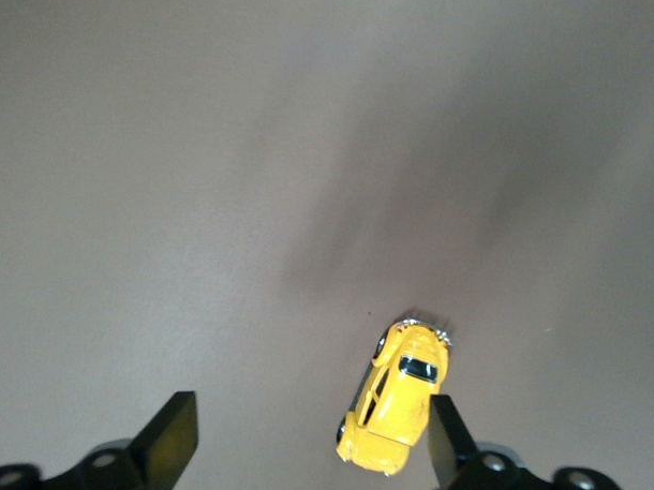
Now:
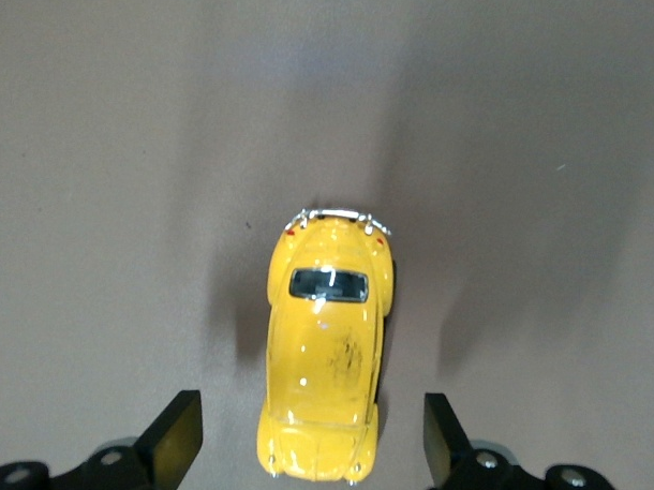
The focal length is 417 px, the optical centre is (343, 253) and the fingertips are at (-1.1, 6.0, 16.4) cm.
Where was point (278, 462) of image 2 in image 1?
[351, 453]
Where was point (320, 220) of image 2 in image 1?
[415, 326]
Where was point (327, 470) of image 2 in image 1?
[377, 464]
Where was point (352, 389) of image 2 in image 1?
[416, 426]
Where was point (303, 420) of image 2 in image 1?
[378, 435]
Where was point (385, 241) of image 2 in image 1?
[447, 349]
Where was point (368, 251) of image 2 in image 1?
[439, 353]
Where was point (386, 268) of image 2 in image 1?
[446, 365]
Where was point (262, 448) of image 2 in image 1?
[343, 443]
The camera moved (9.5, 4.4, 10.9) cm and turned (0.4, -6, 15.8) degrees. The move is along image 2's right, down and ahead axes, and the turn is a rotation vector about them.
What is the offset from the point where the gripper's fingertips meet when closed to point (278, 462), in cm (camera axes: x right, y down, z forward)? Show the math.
In image 1: (351, 453)
Lens distortion: small
Corrected for the turn = (351, 453) rotated by (-0.4, 6, -15.8) degrees = (450, 444)
Disparity in x = 450 - 278 = 172 px
Pixels from centre = 450 - 343 = 107 px
Depth = (focal length × move right - pixels from centre × move ahead) / disparity = (417 × 9.5 - 107 × 10.9) / 172 = (3961.5 - 1166.3) / 172 = 2795.2 / 172 = 16.3 cm
Right of the camera = (x - centre x) × depth / focal length = (278 - 343) × 16.3 / 417 = -2.5 cm
Down from the camera = (y - centre y) × depth / focal length = (462 - 253) × 16.3 / 417 = 8.2 cm
From the fingertips = (right, down, depth) - fingertips = (-2.5, 8.2, 16.3) - (-1.1, 6.0, 16.4) = (-1.4, 2.2, -0.1) cm
Is that point where the fingertips would close? no
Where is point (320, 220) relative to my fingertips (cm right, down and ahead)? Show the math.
In image 1: (415, 326)
Lens distortion: small
Corrected for the turn = (415, 326) rotated by (-0.4, 6, -15.8) degrees = (479, 302)
Disparity in x = 479 - 320 = 159 px
Pixels from centre = 479 - 343 = 136 px
Depth = (focal length × move right - pixels from centre × move ahead) / disparity = (417 × 9.5 - 136 × 10.9) / 159 = (3961.5 - 1482.4) / 159 = 2479.1 / 159 = 15.6 cm
Right of the camera = (x - centre x) × depth / focal length = (320 - 343) × 15.6 / 417 = -0.9 cm
Down from the camera = (y - centre y) × depth / focal length = (220 - 253) × 15.6 / 417 = -1.2 cm
From the fingertips = (right, down, depth) - fingertips = (-0.9, -1.2, 15.6) - (-1.1, 6.0, 16.4) = (0.2, -7.2, -0.8) cm
Is that point where the fingertips would close? no
